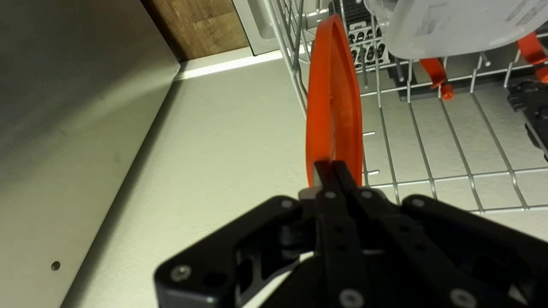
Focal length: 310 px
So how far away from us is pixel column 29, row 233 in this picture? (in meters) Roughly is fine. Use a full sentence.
Relative to the camera, pixel column 29, row 233 sits at a depth of 0.48 m.

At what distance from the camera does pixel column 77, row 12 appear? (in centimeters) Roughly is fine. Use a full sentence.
The distance between the lens and pixel column 77, row 12 is 64 cm.

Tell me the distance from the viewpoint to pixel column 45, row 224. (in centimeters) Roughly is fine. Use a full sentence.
The range from the camera to pixel column 45, row 224 is 51 cm.

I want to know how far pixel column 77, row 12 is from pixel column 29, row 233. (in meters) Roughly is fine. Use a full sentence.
Pixel column 77, row 12 and pixel column 29, row 233 are 0.44 m apart.

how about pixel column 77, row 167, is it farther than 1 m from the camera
No

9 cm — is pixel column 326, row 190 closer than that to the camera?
No

